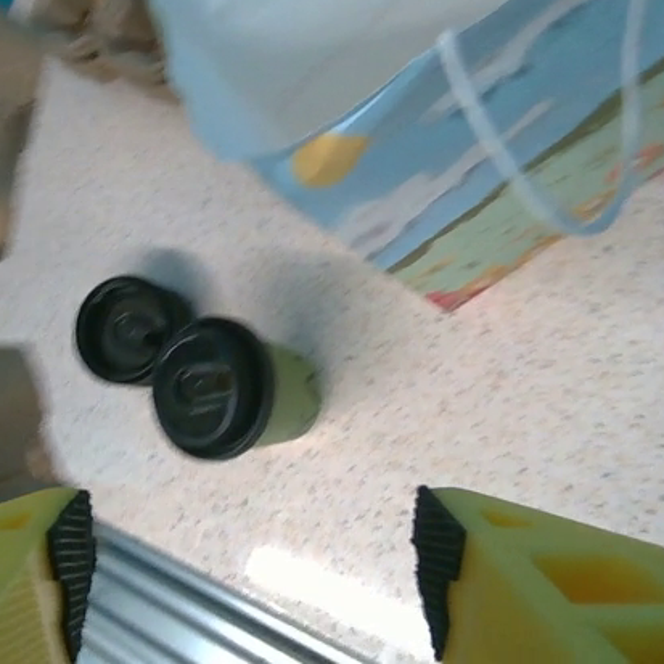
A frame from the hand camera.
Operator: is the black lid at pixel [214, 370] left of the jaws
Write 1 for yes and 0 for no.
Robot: 1
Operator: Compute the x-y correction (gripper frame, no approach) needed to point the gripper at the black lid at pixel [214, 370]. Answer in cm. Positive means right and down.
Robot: (-2.0, 13.9)
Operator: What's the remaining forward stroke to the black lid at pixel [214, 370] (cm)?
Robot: 24.6
